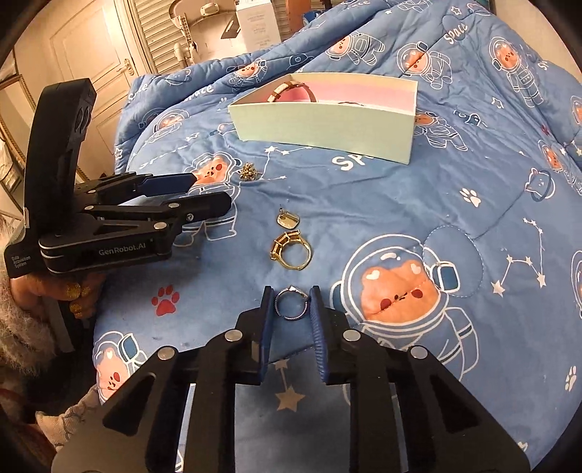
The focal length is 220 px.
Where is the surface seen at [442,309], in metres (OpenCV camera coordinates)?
(0.085, 0.042, 0.100)

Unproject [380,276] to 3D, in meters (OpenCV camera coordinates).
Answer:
(0.052, 0.024, 0.120)

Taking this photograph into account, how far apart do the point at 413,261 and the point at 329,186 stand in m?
0.08

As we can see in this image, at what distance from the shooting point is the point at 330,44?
13.55 inches

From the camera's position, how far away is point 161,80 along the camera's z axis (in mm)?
334

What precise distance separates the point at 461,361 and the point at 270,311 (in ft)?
0.35

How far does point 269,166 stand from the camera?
0.20 metres

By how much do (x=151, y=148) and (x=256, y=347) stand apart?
13.66 inches

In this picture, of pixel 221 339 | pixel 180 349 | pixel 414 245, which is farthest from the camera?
pixel 414 245

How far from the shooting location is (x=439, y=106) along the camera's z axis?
25.7 centimetres

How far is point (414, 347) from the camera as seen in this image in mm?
62

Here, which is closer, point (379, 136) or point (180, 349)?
point (180, 349)

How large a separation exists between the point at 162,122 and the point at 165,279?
14.16 inches

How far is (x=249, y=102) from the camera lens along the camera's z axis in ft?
0.81

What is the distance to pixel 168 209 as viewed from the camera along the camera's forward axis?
0.12 metres

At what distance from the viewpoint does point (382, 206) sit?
0.15 m

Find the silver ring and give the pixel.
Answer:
(291, 304)
